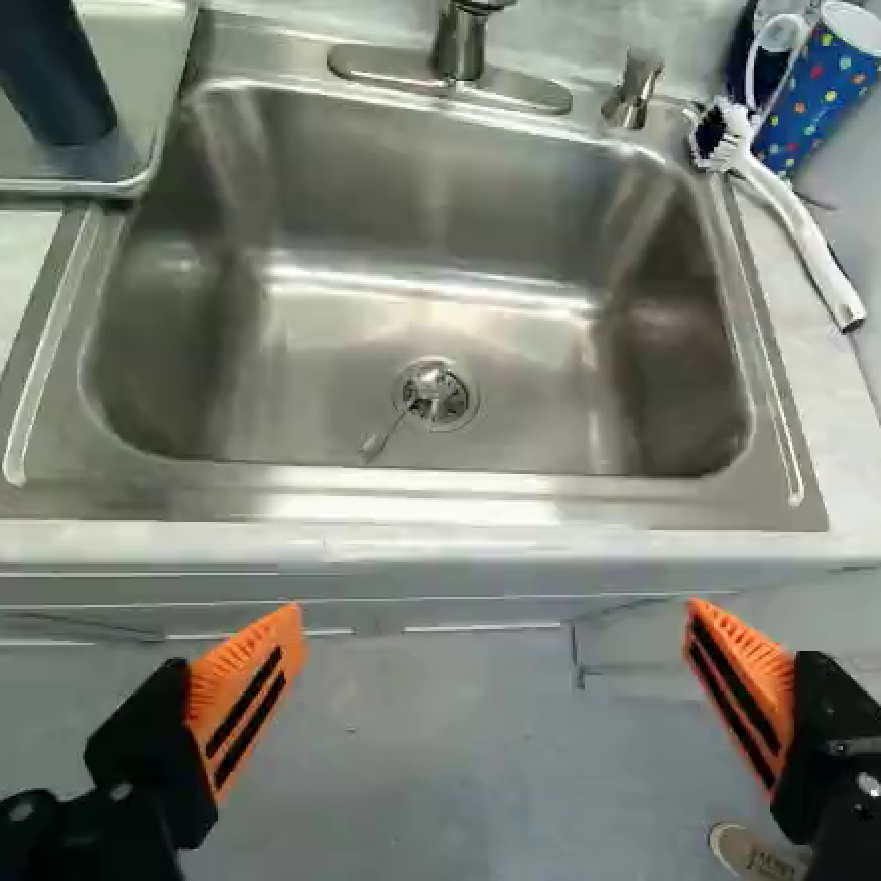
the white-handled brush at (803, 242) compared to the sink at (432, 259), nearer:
white-handled brush
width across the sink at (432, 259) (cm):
62
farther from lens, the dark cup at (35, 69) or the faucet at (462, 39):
faucet
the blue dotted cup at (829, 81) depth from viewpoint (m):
0.45
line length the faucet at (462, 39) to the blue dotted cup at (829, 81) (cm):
36
